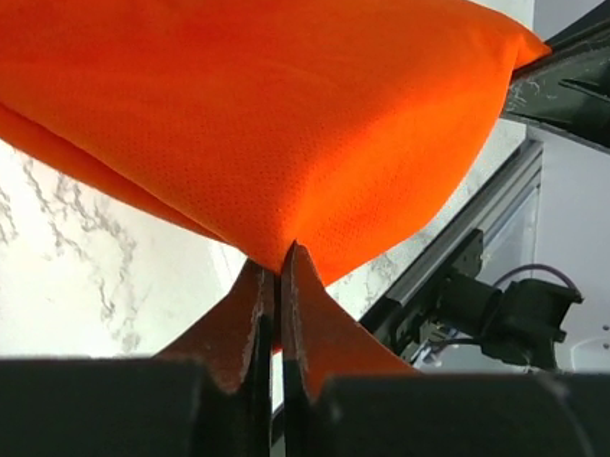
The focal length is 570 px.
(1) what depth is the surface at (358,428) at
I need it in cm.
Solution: 3.3 cm.
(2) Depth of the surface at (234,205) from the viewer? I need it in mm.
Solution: 133 mm.
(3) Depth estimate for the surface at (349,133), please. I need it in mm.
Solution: 158 mm.
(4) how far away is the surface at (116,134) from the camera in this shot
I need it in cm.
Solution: 14.8 cm.
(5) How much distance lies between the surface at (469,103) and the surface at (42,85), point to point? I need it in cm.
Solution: 14.4 cm.
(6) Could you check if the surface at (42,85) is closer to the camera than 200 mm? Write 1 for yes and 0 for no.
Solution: 1
